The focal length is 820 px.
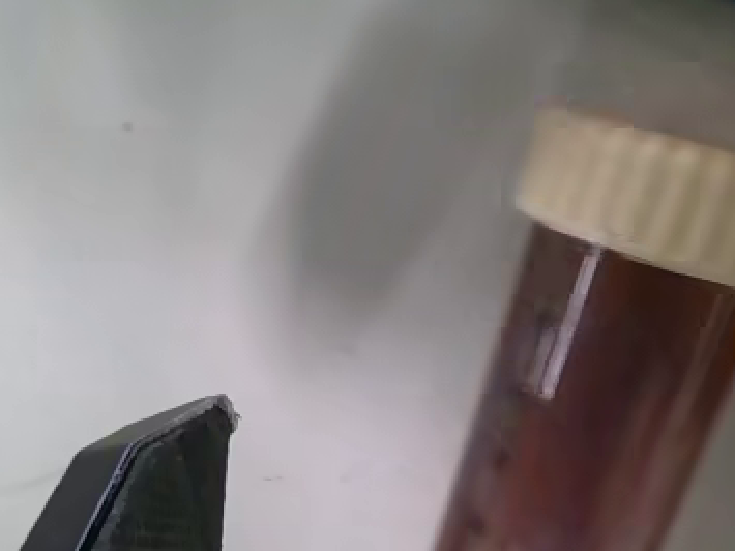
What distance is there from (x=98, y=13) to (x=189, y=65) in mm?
19

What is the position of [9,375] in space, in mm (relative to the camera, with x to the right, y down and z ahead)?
(-66, 19, 154)

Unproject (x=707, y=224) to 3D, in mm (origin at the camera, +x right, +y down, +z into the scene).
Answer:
(34, -5, 80)

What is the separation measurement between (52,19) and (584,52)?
88mm

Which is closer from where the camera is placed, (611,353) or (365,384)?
(611,353)

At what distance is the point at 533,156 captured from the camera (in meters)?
0.100

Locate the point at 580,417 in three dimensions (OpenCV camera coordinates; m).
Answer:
(0.025, 0.017, 0.093)

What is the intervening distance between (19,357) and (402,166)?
0.267ft

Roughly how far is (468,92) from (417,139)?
0.033 ft

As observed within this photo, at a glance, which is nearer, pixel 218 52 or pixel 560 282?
pixel 560 282

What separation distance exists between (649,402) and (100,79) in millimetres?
103

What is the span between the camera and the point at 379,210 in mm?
125

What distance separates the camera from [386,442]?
0.418ft

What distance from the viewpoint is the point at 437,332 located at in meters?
0.123

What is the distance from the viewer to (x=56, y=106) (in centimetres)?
14.5

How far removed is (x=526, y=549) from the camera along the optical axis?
0.098 meters

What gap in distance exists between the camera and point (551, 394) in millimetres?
95

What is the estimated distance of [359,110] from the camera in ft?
0.410

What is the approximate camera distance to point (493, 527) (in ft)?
0.325

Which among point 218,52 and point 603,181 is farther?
point 218,52

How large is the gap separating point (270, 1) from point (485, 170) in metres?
0.042
